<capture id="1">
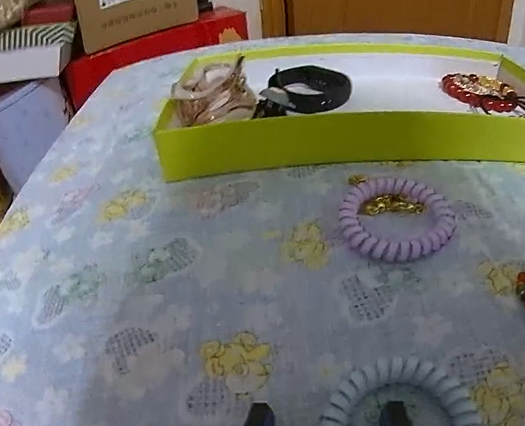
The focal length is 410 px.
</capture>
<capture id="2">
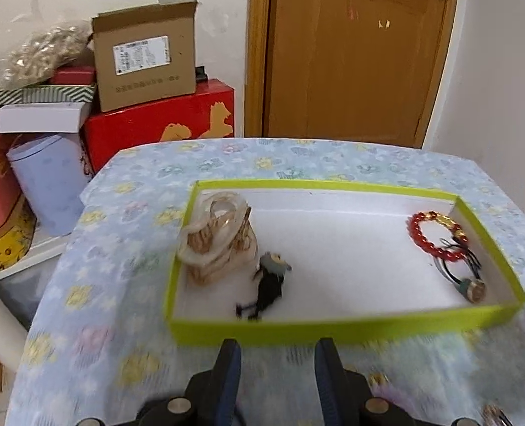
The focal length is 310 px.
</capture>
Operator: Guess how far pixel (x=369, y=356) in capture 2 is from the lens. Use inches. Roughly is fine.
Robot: Maybe 7 inches.
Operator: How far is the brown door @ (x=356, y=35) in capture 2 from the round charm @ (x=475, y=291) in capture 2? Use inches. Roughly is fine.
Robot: 39 inches or so.
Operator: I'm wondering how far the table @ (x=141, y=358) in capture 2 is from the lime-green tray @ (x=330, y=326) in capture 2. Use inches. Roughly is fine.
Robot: I get 5 inches.
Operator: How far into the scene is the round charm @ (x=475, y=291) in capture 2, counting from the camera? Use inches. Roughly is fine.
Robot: I'd say 8 inches.
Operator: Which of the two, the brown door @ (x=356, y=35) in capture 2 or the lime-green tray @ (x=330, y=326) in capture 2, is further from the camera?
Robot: the brown door
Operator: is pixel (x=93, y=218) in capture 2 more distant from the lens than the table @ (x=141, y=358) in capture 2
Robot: Yes
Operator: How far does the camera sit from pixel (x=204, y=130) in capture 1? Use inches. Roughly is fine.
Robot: Depth: 9 inches.
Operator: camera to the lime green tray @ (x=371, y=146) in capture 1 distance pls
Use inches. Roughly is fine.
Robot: Roughly 9 inches.
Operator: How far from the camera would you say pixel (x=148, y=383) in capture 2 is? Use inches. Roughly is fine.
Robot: Maybe 6 inches.
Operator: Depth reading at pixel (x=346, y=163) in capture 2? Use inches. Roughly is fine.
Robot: Roughly 15 inches.
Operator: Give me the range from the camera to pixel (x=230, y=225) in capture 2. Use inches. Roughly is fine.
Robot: Maybe 9 inches.
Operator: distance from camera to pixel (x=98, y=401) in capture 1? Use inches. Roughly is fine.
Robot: About 5 inches.
